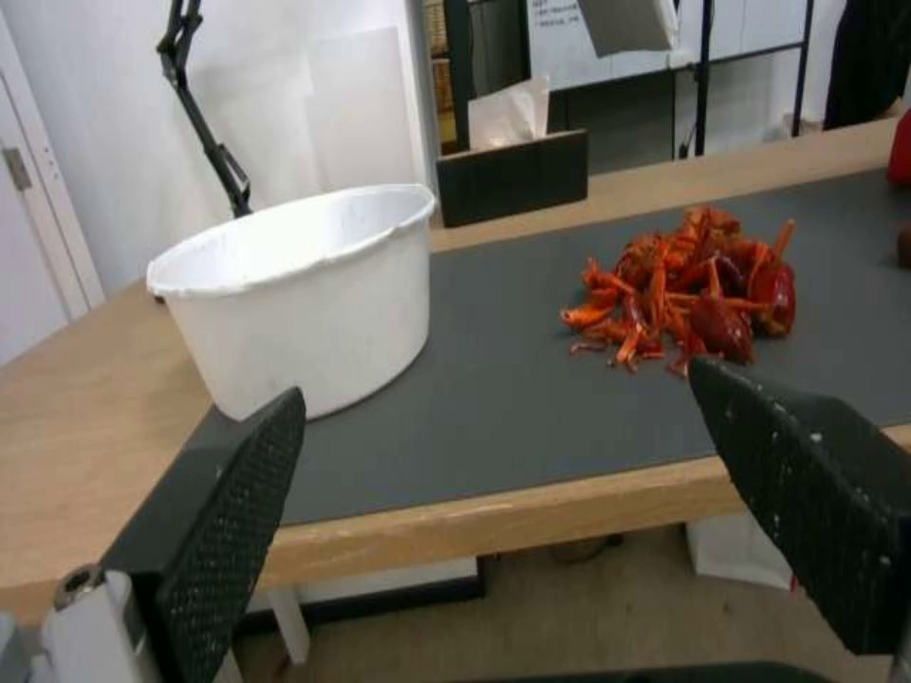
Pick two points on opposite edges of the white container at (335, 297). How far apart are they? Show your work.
Physical span ≈ 17.2 cm
Edge pixels: (189, 347), (428, 267)
Span in the image = √((428 − 189)² + (347 − 267)²) = 252 px
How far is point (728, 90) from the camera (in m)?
2.355
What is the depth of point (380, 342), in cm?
33.7
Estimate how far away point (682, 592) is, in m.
1.016
